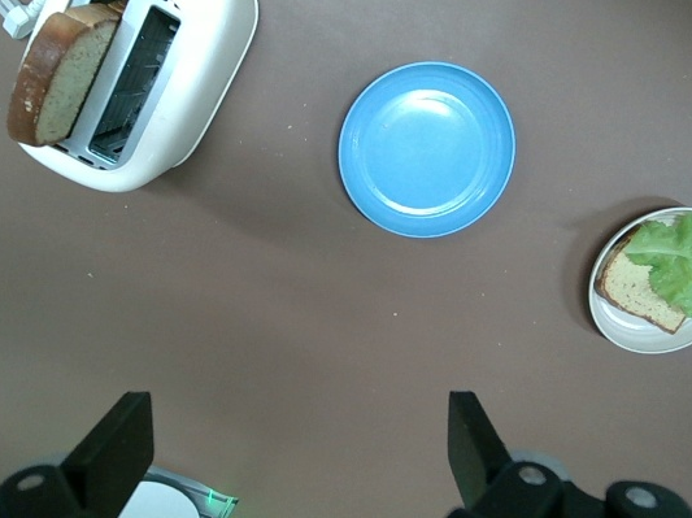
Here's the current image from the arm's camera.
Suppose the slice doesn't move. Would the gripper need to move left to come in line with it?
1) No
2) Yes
2

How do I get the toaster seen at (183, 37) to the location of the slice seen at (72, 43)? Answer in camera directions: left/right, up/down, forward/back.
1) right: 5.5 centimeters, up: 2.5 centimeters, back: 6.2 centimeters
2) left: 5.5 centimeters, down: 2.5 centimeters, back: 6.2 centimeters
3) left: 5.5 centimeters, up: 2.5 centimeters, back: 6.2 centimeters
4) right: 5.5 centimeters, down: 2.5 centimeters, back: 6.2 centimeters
2

